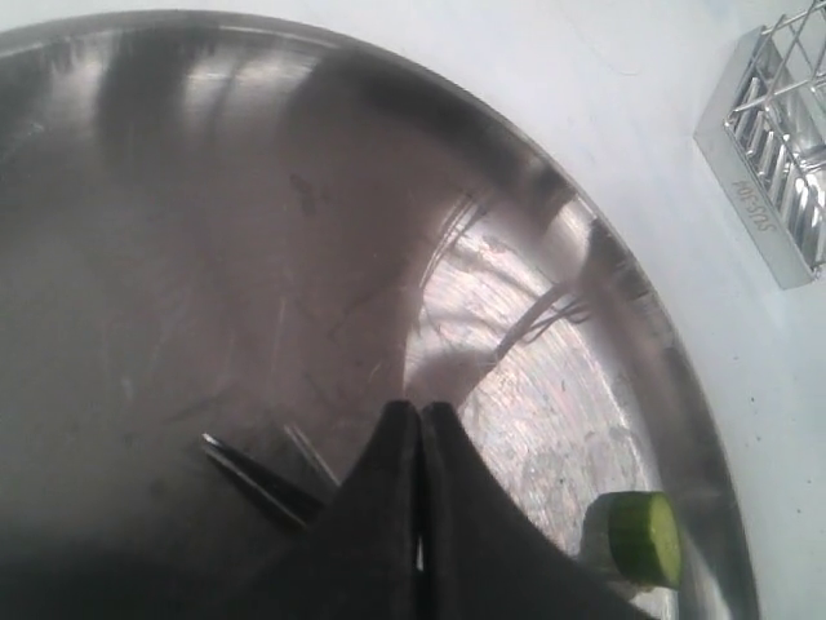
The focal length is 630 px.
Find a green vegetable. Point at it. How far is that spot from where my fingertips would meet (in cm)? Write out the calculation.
Where the fingertips would meet: pixel (420, 450), depth ≈ 12.0 cm
Green vegetable: pixel (643, 535), depth ≈ 17.9 cm
Ahead = object depth − fingertip depth = 17.9 − 12.0 = 5.9 cm
Right of the fingertips ≈ 6.3 cm
Down from the fingertips ≈ 3.9 cm
Straight-line distance = √(ahead² + right² + down²) = √(5.9² + 6.3² + 3.9²) = 9.5 cm
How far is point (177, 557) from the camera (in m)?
0.115
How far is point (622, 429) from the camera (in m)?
0.205
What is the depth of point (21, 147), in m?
0.115
